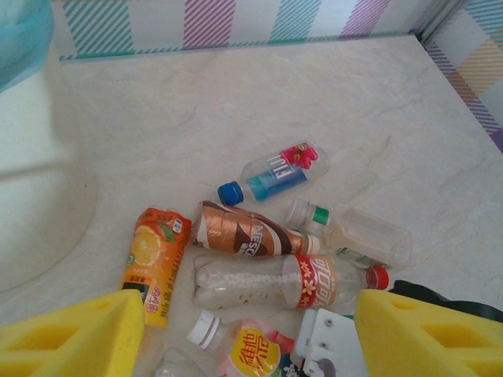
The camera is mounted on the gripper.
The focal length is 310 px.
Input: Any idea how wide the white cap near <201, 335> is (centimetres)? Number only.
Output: 2.2
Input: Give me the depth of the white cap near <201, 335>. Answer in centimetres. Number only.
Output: 30.7
